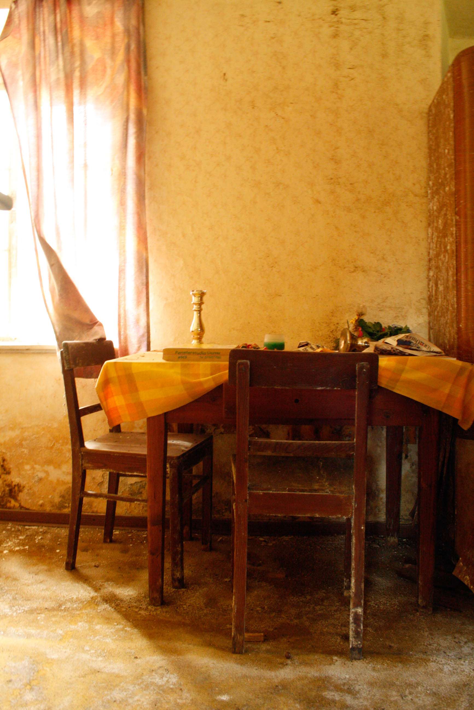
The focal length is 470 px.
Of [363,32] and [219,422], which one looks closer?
[219,422]

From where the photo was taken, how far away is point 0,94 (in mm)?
2820

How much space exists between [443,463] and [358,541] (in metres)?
0.94

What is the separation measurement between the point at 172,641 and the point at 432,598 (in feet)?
3.13

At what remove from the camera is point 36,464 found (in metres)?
2.60

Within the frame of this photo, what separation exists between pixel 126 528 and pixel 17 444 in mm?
772

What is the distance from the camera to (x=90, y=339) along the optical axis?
2402mm

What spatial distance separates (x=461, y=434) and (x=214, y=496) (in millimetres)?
1263

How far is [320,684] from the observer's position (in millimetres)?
1324

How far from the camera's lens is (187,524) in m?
2.39

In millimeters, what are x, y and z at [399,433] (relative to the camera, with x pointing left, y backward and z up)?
(-776, -2246, -377)

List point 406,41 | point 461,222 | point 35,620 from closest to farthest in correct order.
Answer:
point 35,620, point 461,222, point 406,41

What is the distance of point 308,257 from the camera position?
2518mm

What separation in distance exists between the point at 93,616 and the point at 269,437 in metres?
1.18

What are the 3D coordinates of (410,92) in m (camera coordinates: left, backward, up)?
(-0.91, -2.48, 1.39)

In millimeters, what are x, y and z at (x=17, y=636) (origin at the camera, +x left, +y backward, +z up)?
(723, -1548, -927)

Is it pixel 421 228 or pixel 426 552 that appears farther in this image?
pixel 421 228

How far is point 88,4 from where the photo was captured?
98.0 inches

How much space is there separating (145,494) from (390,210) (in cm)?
200

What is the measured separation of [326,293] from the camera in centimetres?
251

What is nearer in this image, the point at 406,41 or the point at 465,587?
the point at 465,587

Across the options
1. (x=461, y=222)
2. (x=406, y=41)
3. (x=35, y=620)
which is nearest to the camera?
(x=35, y=620)

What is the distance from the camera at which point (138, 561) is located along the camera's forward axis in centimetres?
212
